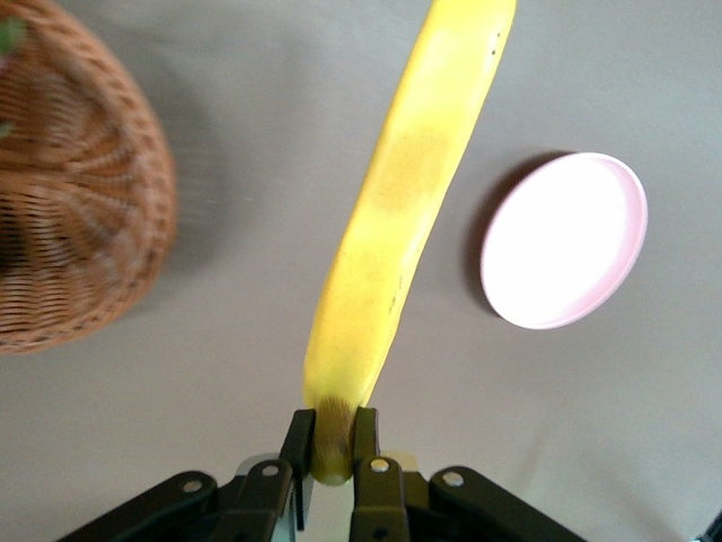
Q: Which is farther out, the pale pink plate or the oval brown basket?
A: the pale pink plate
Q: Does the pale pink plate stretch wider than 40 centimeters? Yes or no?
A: no
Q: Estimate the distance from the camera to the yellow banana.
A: 13.7 centimeters
